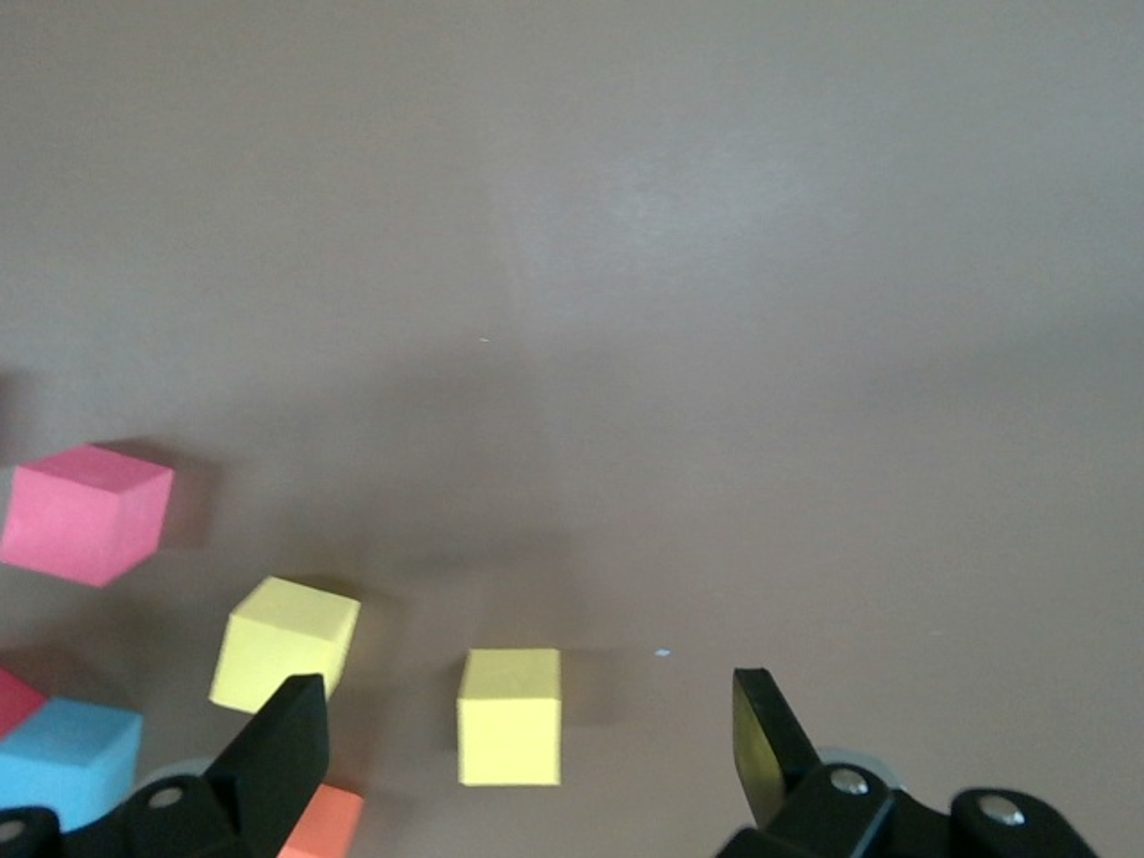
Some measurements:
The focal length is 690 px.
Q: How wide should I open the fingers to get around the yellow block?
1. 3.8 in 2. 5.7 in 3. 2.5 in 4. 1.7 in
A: 3
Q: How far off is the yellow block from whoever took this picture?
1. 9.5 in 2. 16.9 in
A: 2
